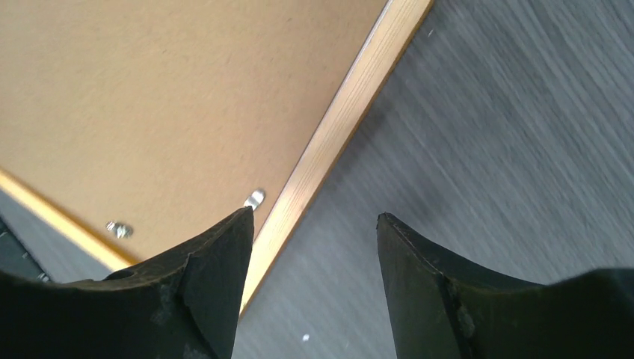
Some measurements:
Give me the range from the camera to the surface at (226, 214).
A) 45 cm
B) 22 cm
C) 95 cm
B

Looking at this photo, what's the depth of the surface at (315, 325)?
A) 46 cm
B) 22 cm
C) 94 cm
B

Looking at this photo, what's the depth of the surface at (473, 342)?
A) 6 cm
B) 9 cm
A

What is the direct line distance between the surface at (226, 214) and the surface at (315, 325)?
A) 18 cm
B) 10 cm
B

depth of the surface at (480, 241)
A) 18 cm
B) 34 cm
A

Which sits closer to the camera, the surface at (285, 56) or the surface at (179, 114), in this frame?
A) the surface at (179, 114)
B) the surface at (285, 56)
B

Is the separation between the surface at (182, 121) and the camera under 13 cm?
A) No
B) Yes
A

